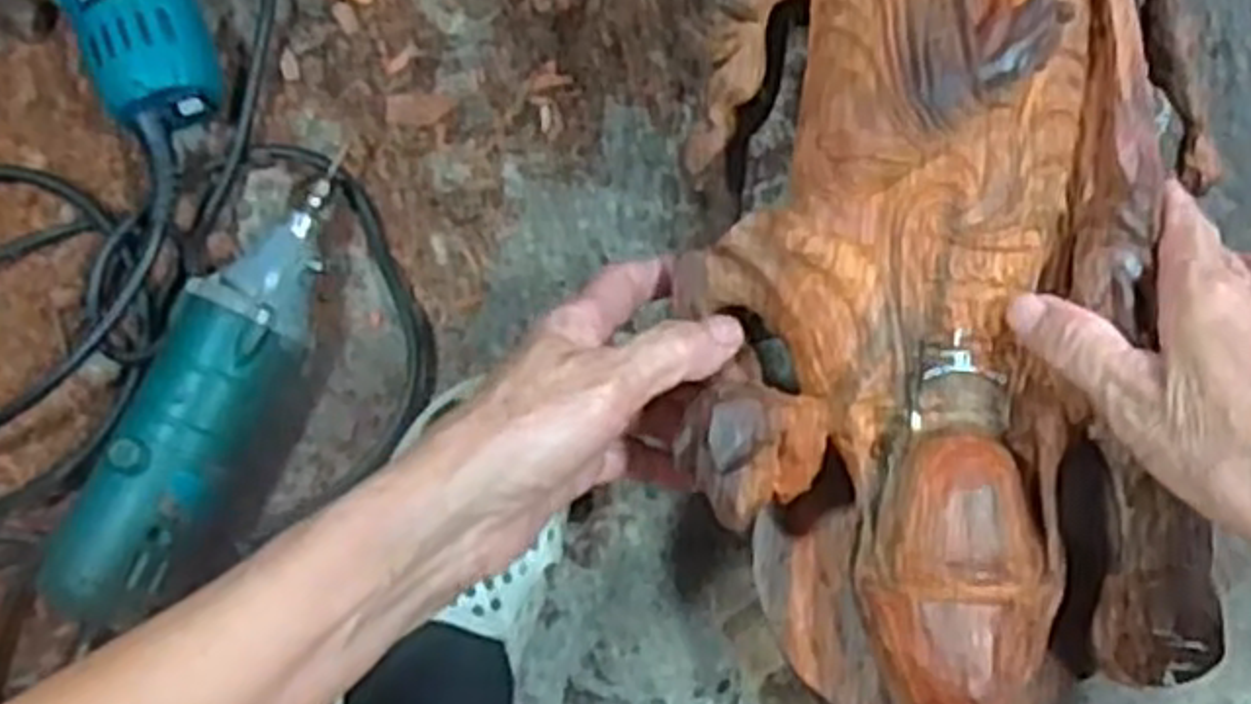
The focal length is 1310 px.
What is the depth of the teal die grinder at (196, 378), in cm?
56.9
